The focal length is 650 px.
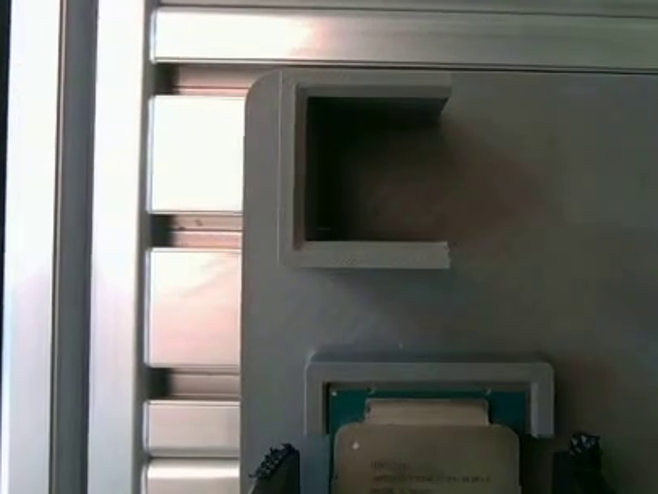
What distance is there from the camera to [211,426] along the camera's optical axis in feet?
0.569

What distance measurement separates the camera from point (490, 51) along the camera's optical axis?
163mm

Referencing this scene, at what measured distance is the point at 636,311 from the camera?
158mm

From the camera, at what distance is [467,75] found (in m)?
0.160

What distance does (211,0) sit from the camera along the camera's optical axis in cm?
17.0

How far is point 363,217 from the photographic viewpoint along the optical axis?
162 mm

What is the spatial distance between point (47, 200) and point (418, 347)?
0.338 ft

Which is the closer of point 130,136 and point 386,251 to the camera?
point 386,251

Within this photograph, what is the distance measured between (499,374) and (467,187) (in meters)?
0.047

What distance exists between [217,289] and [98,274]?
0.104ft

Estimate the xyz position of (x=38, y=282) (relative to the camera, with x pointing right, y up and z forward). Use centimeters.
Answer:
(-7.5, -0.9, 17.4)

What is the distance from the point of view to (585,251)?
0.519 feet

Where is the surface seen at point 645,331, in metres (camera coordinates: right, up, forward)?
(0.081, -0.022, 0.158)

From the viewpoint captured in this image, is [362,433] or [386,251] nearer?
[386,251]

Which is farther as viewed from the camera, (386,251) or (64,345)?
(64,345)

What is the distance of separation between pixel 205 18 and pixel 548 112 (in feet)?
0.305

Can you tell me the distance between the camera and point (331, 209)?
0.161 meters
